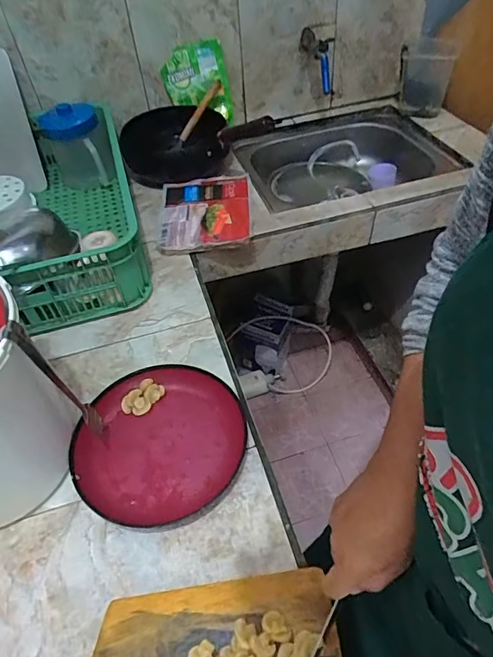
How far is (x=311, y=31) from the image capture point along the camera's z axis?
1.162 m

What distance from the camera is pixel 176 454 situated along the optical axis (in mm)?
588

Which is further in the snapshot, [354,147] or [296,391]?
[296,391]

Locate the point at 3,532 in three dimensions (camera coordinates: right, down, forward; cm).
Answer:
(-29.3, 24.6, 54.0)

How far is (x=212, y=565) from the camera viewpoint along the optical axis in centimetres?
50.4

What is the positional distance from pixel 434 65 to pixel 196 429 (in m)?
1.166

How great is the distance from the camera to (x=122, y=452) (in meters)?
0.601

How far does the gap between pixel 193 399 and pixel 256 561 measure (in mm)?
230

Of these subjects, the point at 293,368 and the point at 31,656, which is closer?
the point at 31,656

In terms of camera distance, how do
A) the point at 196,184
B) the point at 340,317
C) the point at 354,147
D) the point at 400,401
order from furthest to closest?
the point at 340,317, the point at 354,147, the point at 196,184, the point at 400,401

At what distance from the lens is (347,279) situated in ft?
5.659

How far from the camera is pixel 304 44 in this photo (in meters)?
1.185

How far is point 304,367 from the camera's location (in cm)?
165.2

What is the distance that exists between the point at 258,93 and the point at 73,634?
122.6 cm

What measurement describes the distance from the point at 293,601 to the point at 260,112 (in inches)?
46.10

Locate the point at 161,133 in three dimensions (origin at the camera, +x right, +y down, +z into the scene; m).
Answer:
(-0.207, -0.476, 1.093)

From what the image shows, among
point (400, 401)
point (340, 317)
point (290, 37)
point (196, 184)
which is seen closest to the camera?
point (400, 401)

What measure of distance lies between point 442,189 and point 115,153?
739 mm

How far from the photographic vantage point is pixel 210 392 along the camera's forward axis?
25.12 inches

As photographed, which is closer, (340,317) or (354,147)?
(354,147)

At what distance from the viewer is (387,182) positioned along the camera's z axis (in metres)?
1.158

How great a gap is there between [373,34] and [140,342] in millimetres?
1098

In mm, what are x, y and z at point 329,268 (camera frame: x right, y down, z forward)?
(257, -187, 1397)
